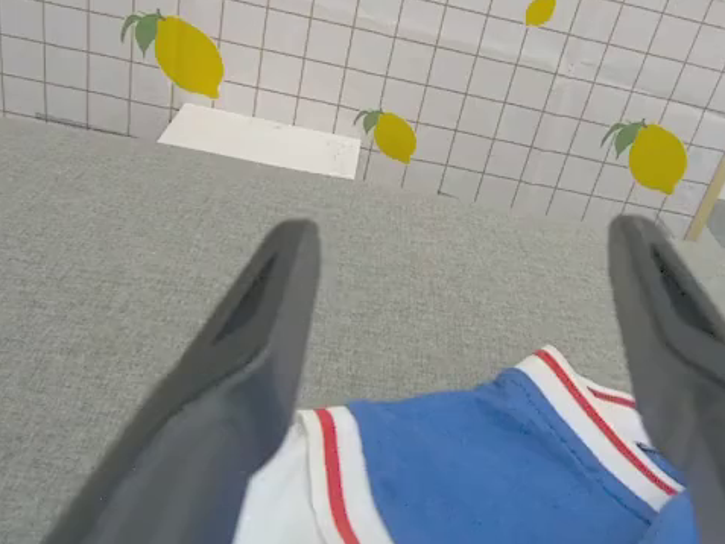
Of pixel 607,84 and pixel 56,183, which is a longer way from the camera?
pixel 607,84

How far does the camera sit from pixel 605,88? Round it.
80 cm

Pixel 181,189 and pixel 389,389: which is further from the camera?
pixel 181,189

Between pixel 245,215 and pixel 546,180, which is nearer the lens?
pixel 245,215

